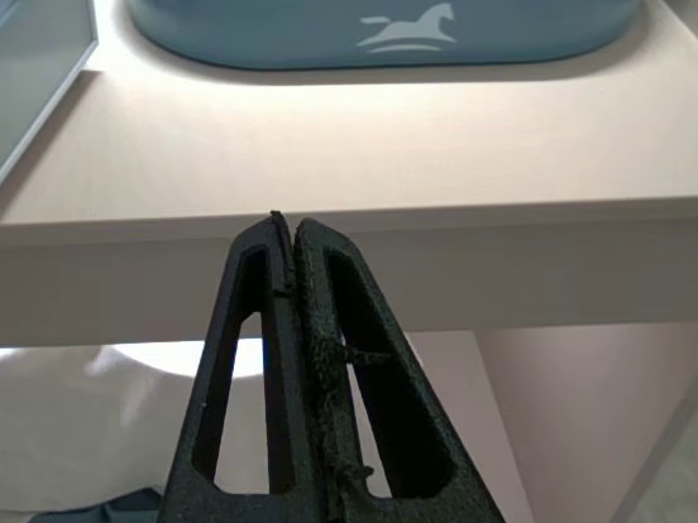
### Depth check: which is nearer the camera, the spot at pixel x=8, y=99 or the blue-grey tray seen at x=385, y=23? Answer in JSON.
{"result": "spot at pixel x=8, y=99"}

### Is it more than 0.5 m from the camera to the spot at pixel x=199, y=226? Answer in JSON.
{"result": false}

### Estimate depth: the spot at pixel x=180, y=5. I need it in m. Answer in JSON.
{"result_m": 0.478}

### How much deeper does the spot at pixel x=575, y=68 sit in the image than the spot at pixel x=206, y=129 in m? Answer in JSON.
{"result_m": 0.069}

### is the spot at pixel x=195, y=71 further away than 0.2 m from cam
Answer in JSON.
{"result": true}

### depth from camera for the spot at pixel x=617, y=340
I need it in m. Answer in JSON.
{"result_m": 0.667}

